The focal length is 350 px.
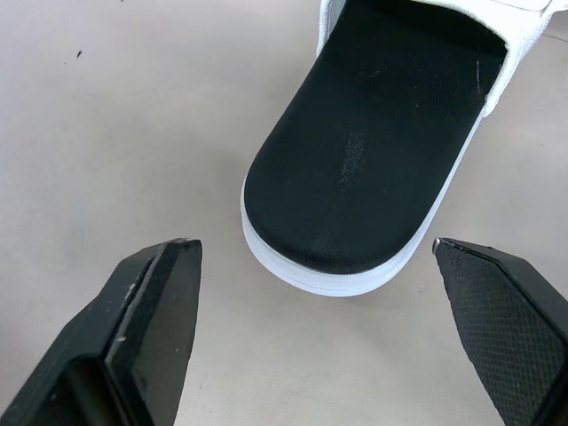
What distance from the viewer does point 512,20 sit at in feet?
0.38

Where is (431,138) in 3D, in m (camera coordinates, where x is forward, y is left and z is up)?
(0.125, -0.053, 0.027)

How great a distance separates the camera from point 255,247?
0.12m

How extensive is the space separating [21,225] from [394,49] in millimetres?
188

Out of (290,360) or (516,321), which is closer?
(516,321)

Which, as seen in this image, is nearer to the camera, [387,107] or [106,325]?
[106,325]

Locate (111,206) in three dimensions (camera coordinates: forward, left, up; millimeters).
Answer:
(164, 84, 3)

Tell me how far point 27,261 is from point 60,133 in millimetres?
69

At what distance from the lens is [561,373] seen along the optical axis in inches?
2.19

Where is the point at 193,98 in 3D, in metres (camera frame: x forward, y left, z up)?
(0.181, 0.049, 0.061)

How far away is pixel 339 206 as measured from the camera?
0.384 ft

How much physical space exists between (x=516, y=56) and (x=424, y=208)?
62 mm

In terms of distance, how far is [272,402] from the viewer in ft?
0.42

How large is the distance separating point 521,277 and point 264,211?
7.6cm

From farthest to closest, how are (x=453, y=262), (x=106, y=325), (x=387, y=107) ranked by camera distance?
(x=387, y=107) > (x=453, y=262) > (x=106, y=325)

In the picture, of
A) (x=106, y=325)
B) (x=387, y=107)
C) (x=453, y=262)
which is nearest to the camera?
(x=106, y=325)

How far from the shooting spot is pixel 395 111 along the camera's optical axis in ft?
0.42

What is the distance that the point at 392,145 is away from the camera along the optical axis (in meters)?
0.12

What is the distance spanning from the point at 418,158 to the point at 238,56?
121 millimetres

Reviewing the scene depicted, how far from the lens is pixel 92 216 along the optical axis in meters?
0.16

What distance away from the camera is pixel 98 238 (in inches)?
6.25

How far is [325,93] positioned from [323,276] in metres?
0.07

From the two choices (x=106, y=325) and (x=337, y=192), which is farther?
(x=337, y=192)
